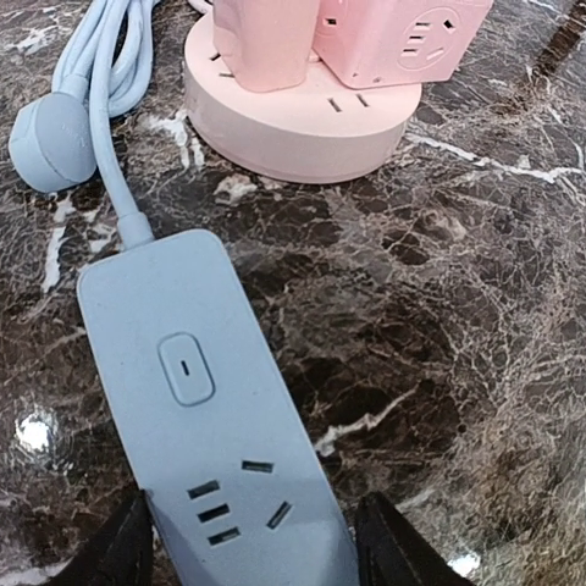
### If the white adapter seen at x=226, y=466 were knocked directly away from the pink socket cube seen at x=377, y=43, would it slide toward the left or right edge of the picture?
left

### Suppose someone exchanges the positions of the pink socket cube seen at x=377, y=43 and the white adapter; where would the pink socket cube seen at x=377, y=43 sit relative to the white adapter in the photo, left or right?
left

